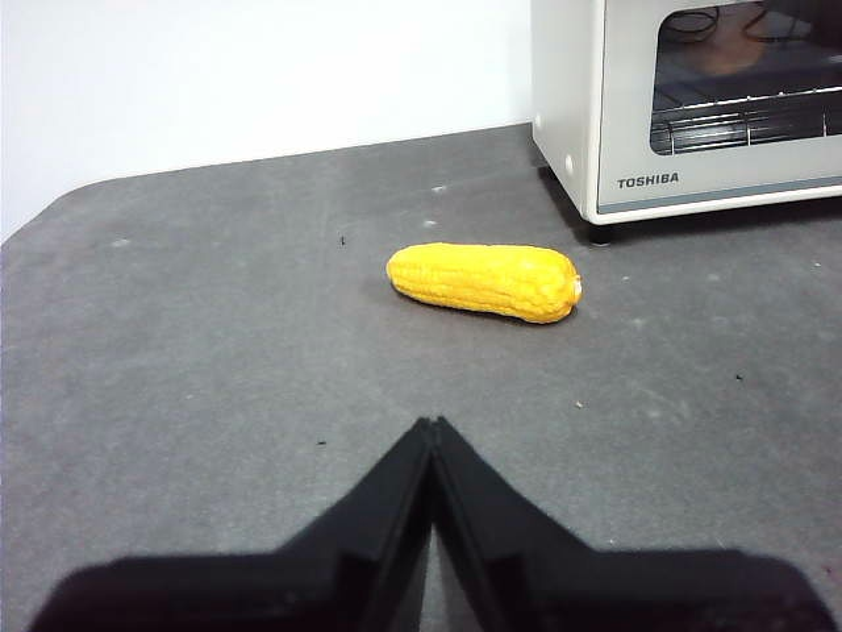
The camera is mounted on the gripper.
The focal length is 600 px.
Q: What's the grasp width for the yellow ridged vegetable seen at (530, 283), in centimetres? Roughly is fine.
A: 4 centimetres.
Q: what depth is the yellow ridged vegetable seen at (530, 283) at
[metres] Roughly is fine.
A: 0.35 metres.
